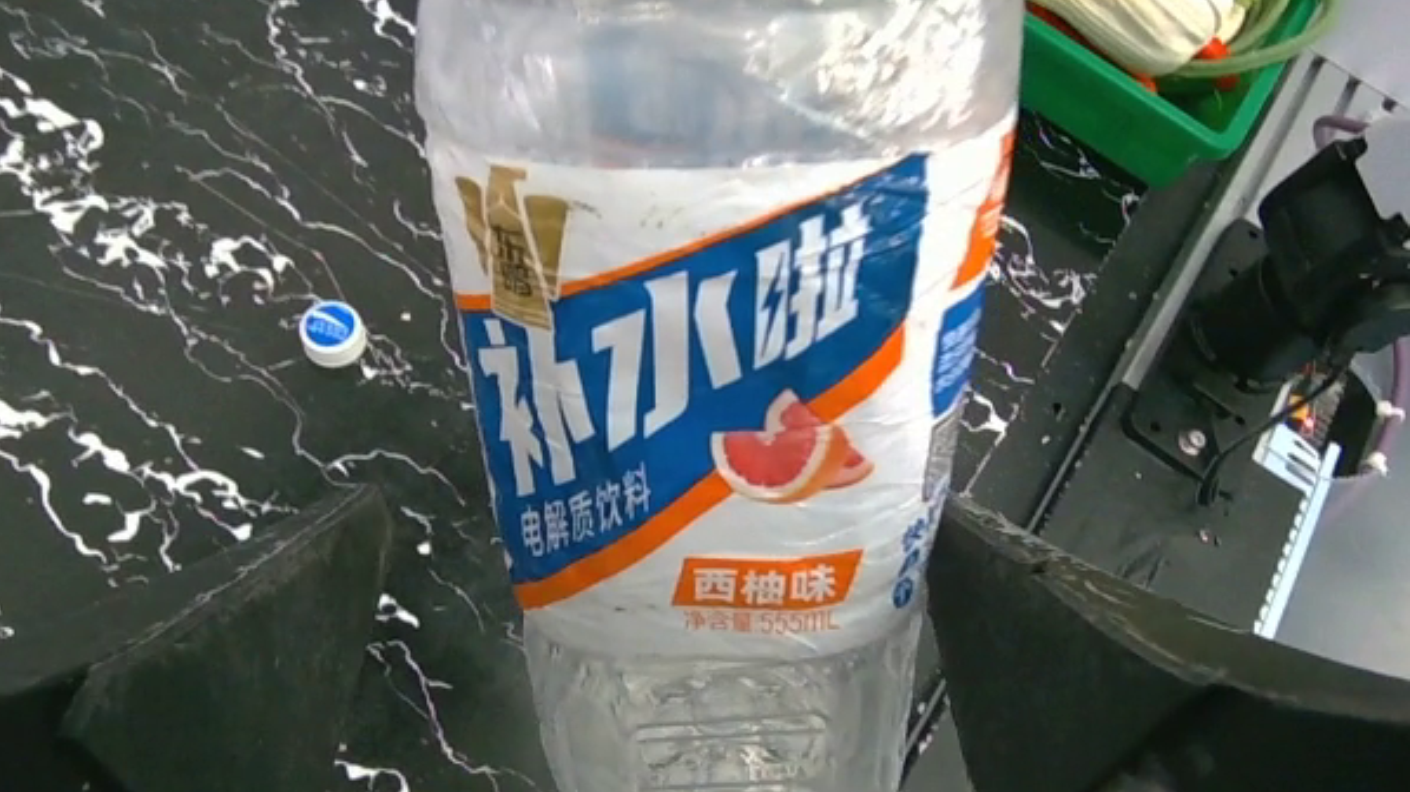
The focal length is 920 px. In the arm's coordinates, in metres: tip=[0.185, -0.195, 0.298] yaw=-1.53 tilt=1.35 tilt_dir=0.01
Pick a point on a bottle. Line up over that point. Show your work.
Bottle: pixel (720, 48)
Going straight down, the gripper lands at: (647, 511)
Gap right in the picture ≈ -0.005 m (as if seen from straight overhead; perspective puts the point's pixel right of the landing spot)
Gap up in the picture ≈ 0.016 m
Picture right, in the arm's axes = (cos(yaw), sin(yaw)) = (cos(-1.53), sin(-1.53)) = (0.041, -0.999)
Picture up, in the arm's axes = (-sin(yaw), cos(yaw)) = (0.999, 0.041)
Move = gap right × picture right + gap up × picture up = -0.005 × (0.041, -0.999) + 0.016 × (0.999, 0.041) = (0.016, 0.006) m
Target = tip + move = (0.185, -0.195) + (0.016, 0.006) = (0.201, -0.189) m
Distance to move = √(0.016² + 0.006²) = 0.017 m
Already lined up (within 0.02 m)? 0.017 < 0.02, so yes
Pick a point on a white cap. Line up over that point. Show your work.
White cap: pixel (333, 335)
Going straight down, the gripper lands at: (647, 511)
Gap right in the picture ≈ -0.122 m
Gap up in the picture ≈ 0.183 m
Picture right, in the arm's axes = (cos(yaw), sin(yaw)) = (cos(-1.53), sin(-1.53)) = (0.041, -0.999)
Picture up, in the arm's axes = (-sin(yaw), cos(yaw)) = (0.999, 0.041)
Move = gap right × picture right + gap up × picture up = -0.122 × (0.041, -0.999) + 0.183 × (0.999, 0.041) = (0.178, 0.129) m
Target = tip + move = (0.185, -0.195) + (0.178, 0.129) = (0.363, -0.066) m
Distance to move = √(0.178² + 0.129²) = 0.220 m
Already lined up (within 0.02 m)? 0.220 ≥ 0.02, so no
